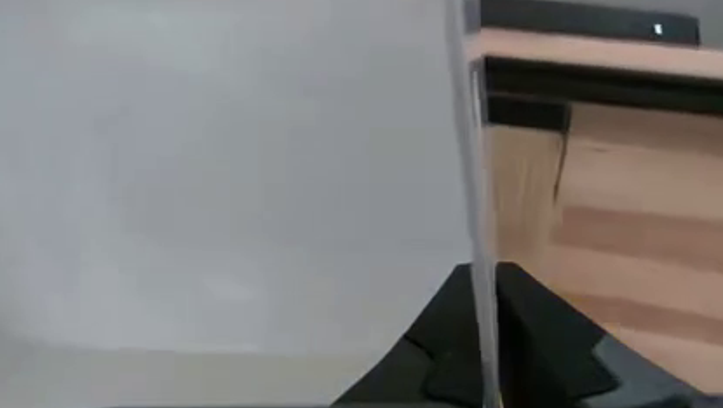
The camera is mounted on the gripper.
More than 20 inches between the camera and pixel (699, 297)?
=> no
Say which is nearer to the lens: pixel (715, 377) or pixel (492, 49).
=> pixel (715, 377)
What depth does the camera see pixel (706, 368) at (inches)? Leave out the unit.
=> 12.6
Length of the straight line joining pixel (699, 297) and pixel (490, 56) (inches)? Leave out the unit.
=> 8.0
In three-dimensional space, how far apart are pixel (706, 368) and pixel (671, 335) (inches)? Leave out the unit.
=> 1.1
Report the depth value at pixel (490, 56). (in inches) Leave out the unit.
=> 14.7
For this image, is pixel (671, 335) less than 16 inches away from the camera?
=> yes
